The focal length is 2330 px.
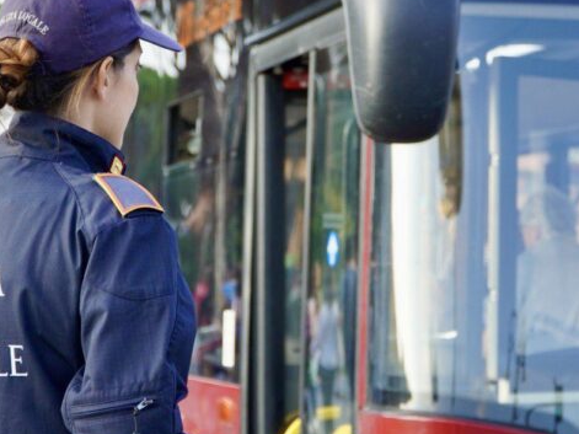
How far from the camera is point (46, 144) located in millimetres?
3764

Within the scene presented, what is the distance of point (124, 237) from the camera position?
343 cm

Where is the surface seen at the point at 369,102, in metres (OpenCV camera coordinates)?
(0.17, -0.25, 5.10)

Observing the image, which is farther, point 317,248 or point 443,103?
point 317,248

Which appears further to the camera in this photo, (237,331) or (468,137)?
(237,331)

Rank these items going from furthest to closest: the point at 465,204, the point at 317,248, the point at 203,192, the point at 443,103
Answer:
the point at 203,192, the point at 317,248, the point at 465,204, the point at 443,103

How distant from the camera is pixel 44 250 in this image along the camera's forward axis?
3.51 m

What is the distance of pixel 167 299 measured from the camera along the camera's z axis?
135 inches

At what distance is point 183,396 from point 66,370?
0.60ft

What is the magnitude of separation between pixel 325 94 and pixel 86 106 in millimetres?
3302

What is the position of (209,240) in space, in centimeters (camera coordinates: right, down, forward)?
(-29, 9, 856)

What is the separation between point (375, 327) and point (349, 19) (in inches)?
50.9

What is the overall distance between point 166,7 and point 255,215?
2.26 m

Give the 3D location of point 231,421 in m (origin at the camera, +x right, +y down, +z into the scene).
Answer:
(-0.20, 0.70, 7.97)

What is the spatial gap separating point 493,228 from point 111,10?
2264 millimetres

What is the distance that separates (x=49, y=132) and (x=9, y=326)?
0.39 meters

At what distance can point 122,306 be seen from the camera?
3.35 meters

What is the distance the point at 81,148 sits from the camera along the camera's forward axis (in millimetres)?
3807

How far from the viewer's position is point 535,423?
18.4ft

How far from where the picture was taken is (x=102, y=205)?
138 inches

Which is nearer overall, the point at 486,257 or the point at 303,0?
the point at 486,257

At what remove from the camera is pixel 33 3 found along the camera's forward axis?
3.75 metres

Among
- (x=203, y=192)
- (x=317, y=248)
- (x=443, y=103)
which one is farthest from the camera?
(x=203, y=192)
